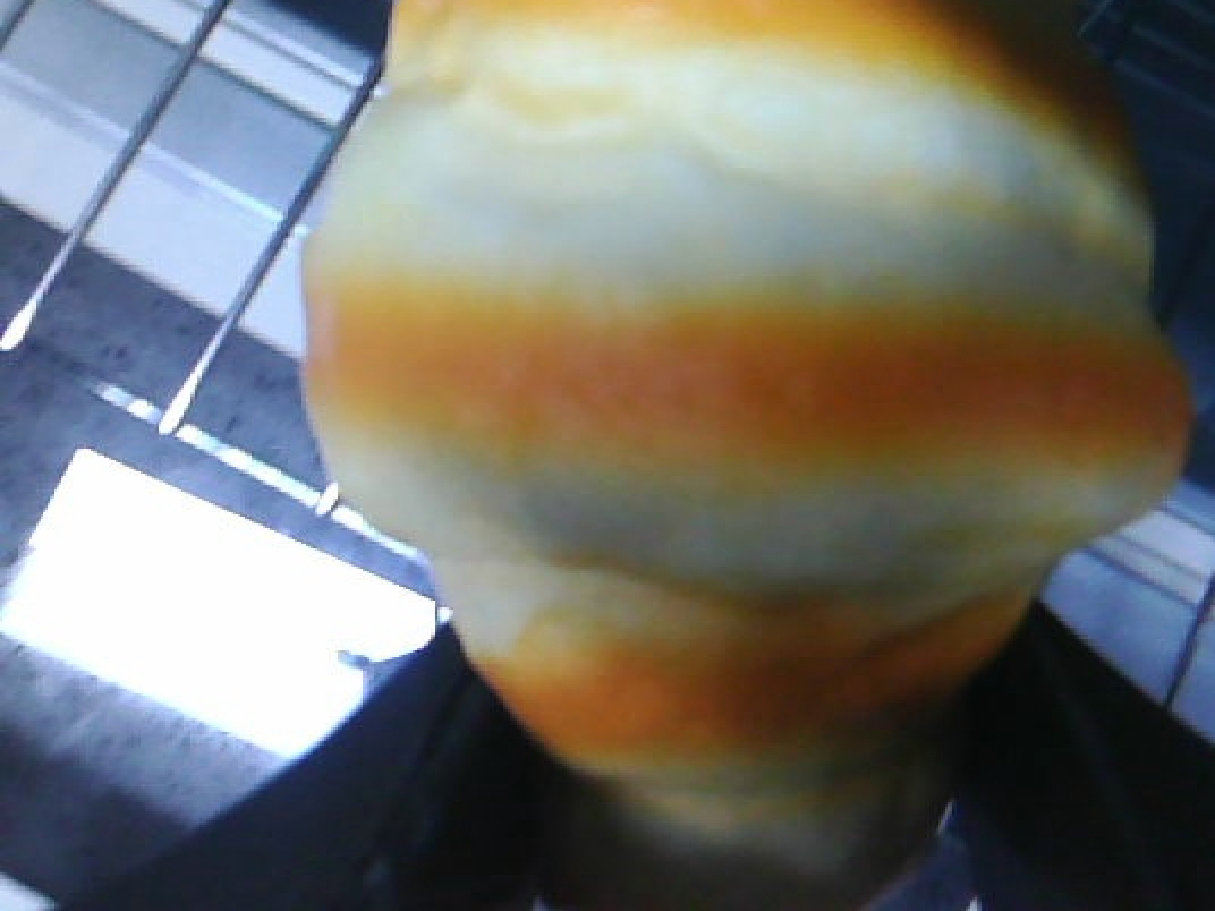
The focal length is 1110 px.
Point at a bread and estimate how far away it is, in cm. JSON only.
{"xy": [742, 354], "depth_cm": 7.0}
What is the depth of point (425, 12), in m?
0.088
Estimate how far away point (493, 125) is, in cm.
7.9
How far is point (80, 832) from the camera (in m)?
0.202
